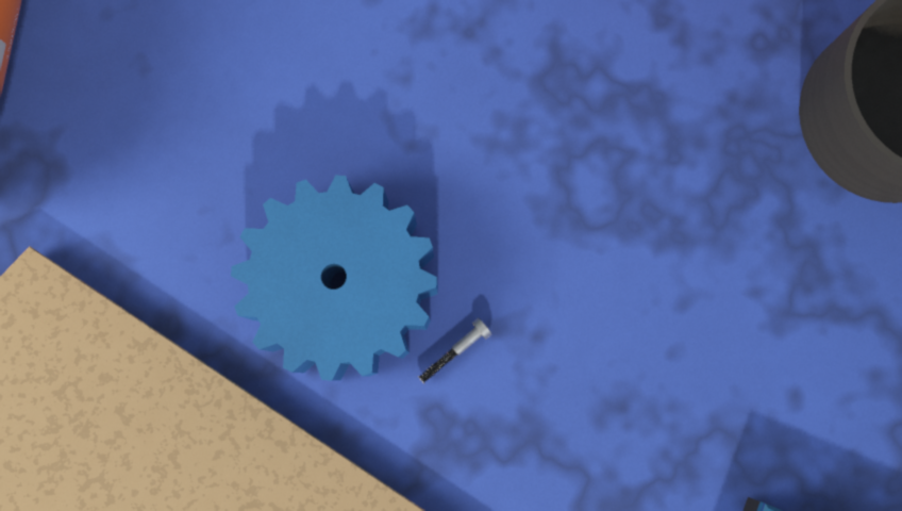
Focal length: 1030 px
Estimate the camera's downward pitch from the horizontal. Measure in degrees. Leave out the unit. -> 83
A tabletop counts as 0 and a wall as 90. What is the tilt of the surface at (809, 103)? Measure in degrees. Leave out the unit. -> 89
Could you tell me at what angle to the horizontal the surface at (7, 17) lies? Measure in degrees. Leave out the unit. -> 83
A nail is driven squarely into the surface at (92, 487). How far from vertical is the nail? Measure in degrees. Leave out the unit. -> 21
